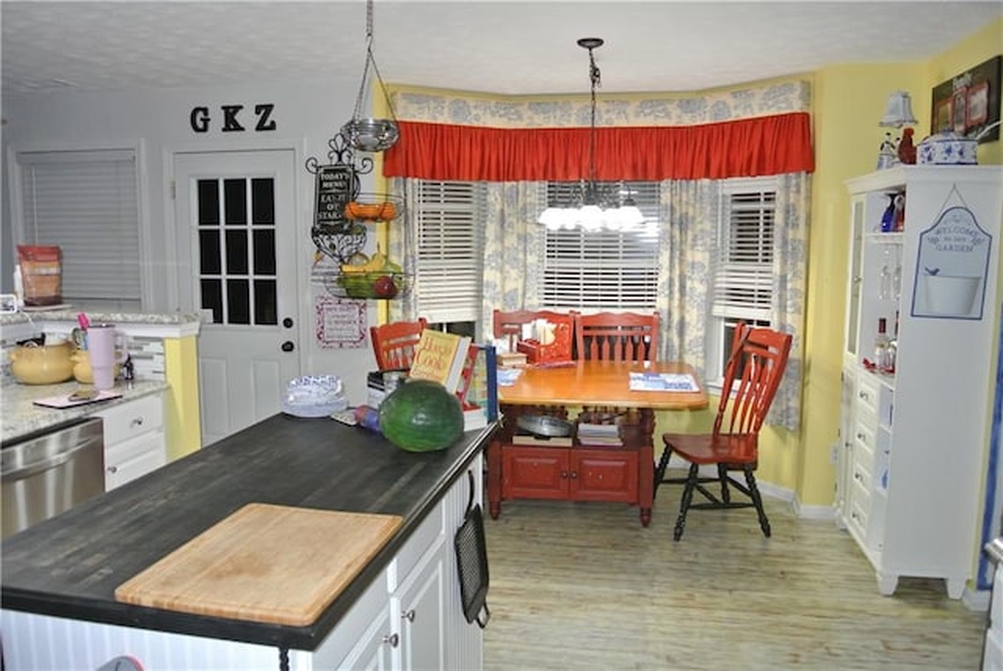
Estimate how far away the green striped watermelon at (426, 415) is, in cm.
210.9
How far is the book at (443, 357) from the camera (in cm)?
232.2
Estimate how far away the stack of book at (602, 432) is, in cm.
411.3
